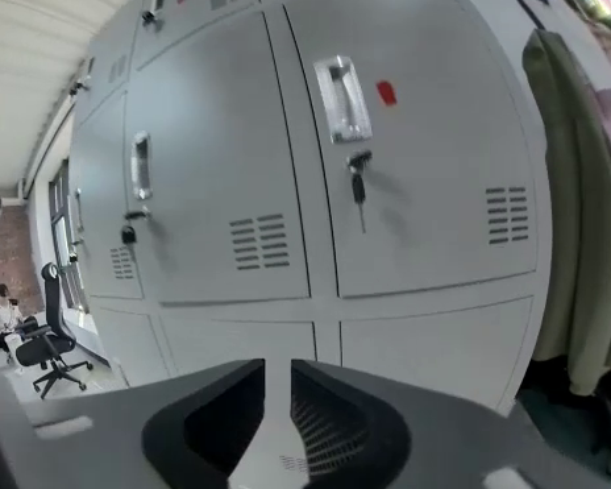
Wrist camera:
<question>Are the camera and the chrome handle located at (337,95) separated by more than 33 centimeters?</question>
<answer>No</answer>
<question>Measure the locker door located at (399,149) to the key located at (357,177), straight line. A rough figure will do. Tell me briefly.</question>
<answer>It's about 6 centimeters.</answer>
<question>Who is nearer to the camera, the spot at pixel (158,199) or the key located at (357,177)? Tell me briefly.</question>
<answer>The nearer one is the key located at (357,177).</answer>
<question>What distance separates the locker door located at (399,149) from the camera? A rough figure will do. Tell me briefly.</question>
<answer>Approximately 19 centimeters.</answer>
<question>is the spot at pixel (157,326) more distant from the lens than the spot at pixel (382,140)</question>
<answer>Yes</answer>
